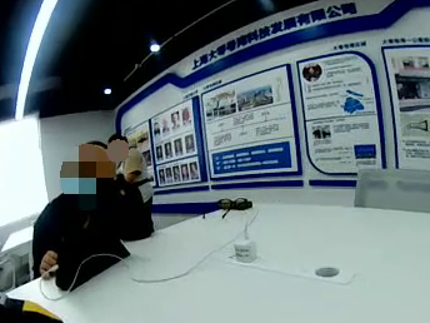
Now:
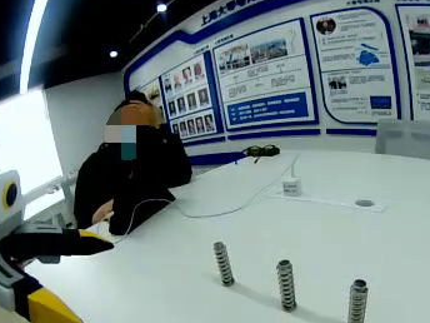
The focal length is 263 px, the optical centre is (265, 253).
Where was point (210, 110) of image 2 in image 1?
[195, 158]
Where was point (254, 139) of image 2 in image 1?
[236, 189]
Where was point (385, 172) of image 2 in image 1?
[360, 229]
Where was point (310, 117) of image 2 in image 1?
[293, 167]
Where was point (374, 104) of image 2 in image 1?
[358, 153]
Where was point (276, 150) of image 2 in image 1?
[249, 204]
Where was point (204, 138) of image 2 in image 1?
[188, 186]
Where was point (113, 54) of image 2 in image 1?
[107, 91]
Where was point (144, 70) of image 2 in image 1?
[135, 111]
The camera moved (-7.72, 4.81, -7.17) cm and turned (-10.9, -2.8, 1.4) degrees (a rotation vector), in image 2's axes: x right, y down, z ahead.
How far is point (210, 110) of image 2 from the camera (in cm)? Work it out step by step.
Match in image 1: (195, 158)
Lens distortion: too large to triangulate
Depth by eye ≈ 287.5 cm
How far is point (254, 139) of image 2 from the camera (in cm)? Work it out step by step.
Match in image 1: (236, 189)
Lens distortion: too large to triangulate
Depth by eye ≈ 275.1 cm
